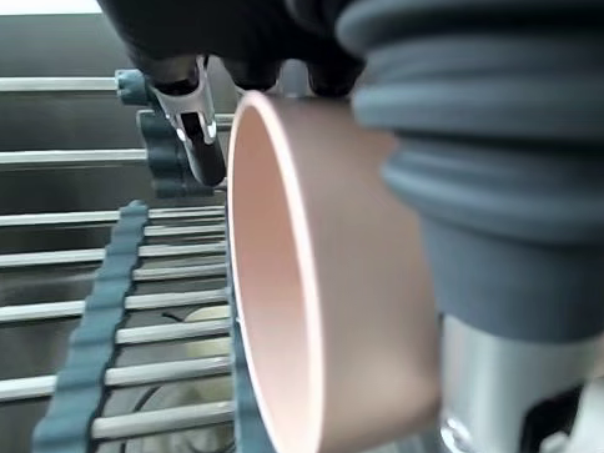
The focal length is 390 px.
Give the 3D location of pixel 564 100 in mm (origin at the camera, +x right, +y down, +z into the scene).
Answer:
(27, -13, 40)

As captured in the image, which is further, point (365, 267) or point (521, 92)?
point (365, 267)

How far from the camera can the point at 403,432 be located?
0.252 feet

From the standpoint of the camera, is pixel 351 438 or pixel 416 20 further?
pixel 351 438

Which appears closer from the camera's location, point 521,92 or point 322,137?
point 521,92

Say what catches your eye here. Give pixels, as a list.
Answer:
- cup (327, 298)

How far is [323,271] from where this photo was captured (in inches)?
2.56

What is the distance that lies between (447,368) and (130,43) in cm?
9.9

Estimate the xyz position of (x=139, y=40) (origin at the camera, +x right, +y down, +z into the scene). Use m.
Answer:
(-0.036, -0.041, 0.093)

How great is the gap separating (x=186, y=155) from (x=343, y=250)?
0.531 ft

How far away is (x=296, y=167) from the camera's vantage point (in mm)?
74

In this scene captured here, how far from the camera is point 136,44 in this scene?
96 millimetres

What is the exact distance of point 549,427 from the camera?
0.060 meters

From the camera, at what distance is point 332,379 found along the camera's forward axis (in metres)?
0.069

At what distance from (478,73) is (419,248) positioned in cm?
3.4

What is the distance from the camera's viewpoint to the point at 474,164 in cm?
4.9

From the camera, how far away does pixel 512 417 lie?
0.192 ft

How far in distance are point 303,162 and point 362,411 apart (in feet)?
0.159
